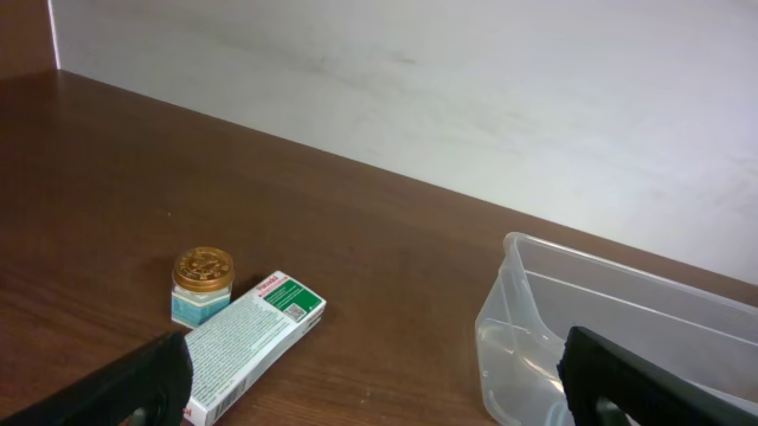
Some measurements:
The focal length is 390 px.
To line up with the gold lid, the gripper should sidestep left.
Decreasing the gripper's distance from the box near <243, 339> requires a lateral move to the left.
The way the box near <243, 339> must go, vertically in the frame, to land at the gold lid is up.
